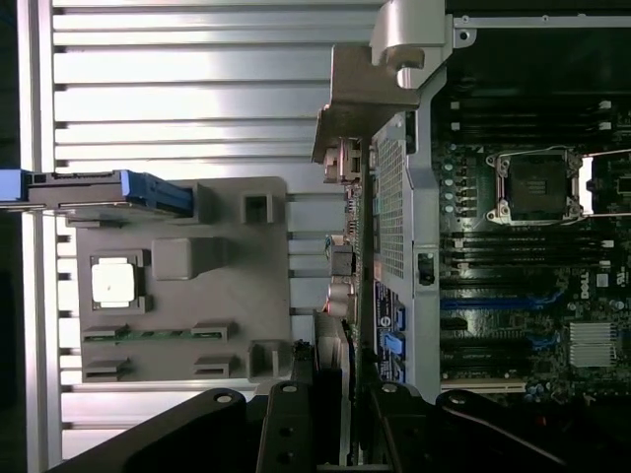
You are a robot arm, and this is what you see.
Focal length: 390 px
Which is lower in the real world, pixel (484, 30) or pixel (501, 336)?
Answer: Pixel (501, 336).
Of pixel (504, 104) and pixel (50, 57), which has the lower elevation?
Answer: Pixel (50, 57).
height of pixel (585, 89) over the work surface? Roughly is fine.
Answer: 3 cm.
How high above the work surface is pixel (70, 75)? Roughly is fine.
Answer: 0 cm.
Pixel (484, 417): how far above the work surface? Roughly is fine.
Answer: 32 cm.
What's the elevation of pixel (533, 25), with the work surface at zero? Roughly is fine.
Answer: 17 cm.
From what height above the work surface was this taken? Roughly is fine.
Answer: 41 cm.
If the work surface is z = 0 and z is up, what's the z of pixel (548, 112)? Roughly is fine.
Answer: 2 cm.
